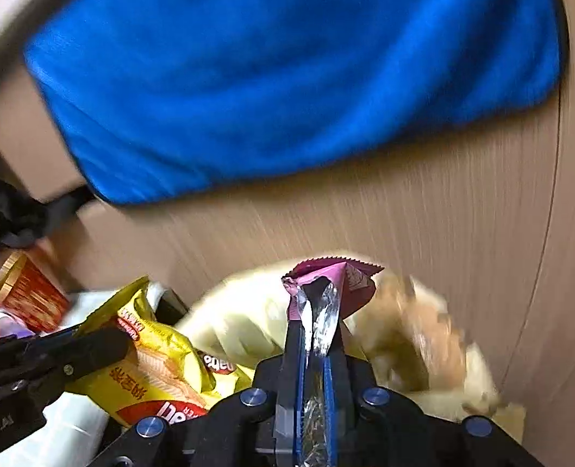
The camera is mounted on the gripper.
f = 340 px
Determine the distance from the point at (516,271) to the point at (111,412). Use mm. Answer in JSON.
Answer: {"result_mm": 313}
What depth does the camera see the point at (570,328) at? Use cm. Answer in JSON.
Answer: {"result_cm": 23.8}
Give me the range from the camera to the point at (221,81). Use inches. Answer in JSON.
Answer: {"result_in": 7.1}
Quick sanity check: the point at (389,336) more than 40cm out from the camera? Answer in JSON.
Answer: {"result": false}
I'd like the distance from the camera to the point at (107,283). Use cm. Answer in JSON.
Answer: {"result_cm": 32.9}
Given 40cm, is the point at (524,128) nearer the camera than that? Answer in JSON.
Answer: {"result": true}
